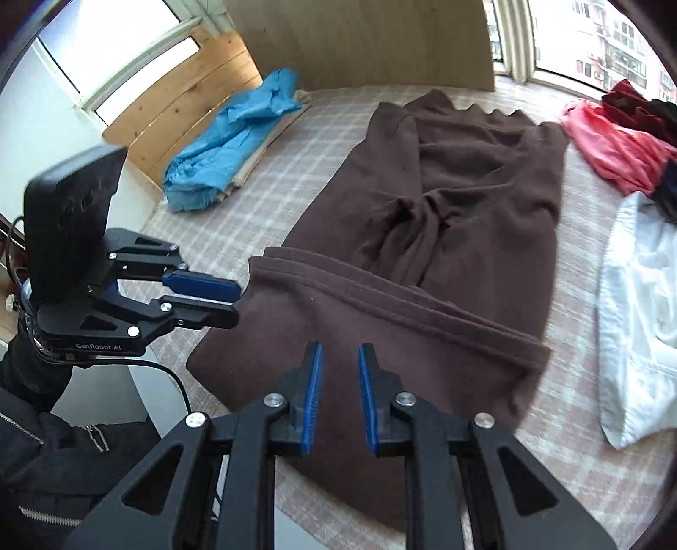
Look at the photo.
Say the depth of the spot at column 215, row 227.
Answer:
~12.7 inches
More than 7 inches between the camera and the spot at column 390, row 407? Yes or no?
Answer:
no
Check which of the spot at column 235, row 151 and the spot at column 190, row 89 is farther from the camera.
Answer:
the spot at column 190, row 89
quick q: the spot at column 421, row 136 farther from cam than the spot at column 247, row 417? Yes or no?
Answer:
yes
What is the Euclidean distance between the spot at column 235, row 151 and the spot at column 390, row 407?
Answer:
~14.6 inches
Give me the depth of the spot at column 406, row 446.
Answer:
~2.5 inches
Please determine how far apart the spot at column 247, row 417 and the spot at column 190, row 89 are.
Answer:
~26.5 inches
